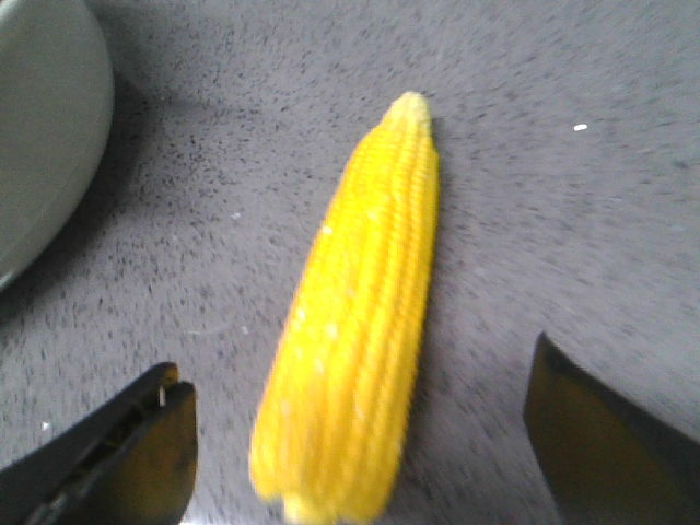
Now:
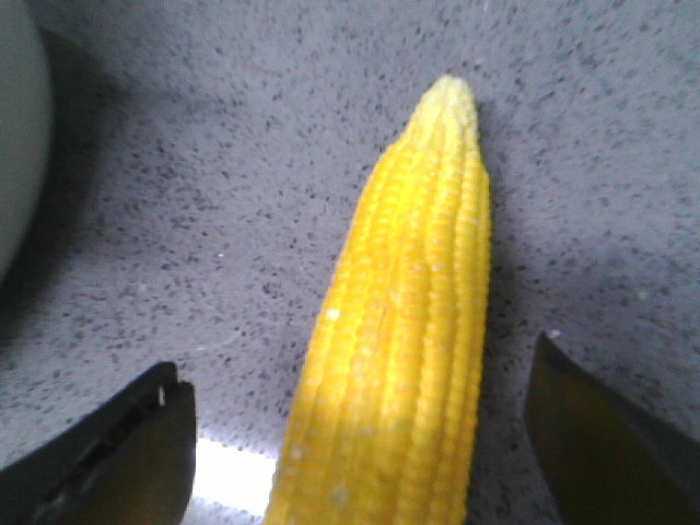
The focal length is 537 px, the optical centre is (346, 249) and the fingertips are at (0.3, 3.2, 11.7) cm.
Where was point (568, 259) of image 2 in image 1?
[493, 222]
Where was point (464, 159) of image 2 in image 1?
[420, 138]
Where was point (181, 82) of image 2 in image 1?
[210, 96]
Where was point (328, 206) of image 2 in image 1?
[321, 183]
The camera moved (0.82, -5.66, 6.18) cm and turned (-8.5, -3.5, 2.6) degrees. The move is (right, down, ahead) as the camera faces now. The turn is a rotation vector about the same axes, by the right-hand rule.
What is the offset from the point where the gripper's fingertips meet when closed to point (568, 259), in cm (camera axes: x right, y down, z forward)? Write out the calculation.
Same point in image 1: (493, 222)
Lens distortion: small
Without the rotation = (493, 222) rotated by (8.5, 3.5, -2.6) degrees = (529, 132)
Disparity in y = 132 - 259 = -127 px
Pixels from centre = 132 - 249 = -117 px
Depth = (focal length * move down - pixels from centre * move ahead) / disparity = (537 * (-5.66) - (-117) * 6.18) / (-127) = (-3039.42 - (-723.06)) / (-127) = -2316.36 / (-127) = 18.2 cm
Right of the camera = (x - centre x) * depth / focal length = (568 - 346) * 18.2 / 537 = 7.5 cm
Down from the camera = (y - centre y) * depth / focal length = (259 - 249) * 18.2 / 537 = 0.3 cm
From the fingertips = (right, down, depth) - fingertips = (7.5, 0.3, 18.2) - (0.3, 3.2, 11.7) = (7.2, -2.9, 6.5) cm
Would the fingertips close on that exact spot? no
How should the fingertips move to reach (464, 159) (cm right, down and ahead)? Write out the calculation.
Same point in image 1: (420, 138)
Lens distortion: small
Without the rotation = (420, 138) rotated by (8.5, 3.5, -2.6) degrees = (451, 46)
Disparity in y = 46 - 159 = -113 px
Pixels from centre = 46 - 249 = -203 px
Depth = (focal length * move down - pixels from centre * move ahead) / disparity = (537 * (-5.66) - (-203) * 6.18) / (-113) = (-3039.42 - (-1254.54)) / (-113) = -1784.88 / (-113) = 15.8 cm
Right of the camera = (x - centre x) * depth / focal length = (464 - 346) * 15.8 / 537 = 3.5 cm
Down from the camera = (y - centre y) * depth / focal length = (159 - 249) * 15.8 / 537 = -2.6 cm
From the fingertips = (right, down, depth) - fingertips = (3.5, -2.6, 15.8) - (0.3, 3.2, 11.7) = (3.2, -5.8, 4.1) cm
Would the fingertips close on that exact spot? no
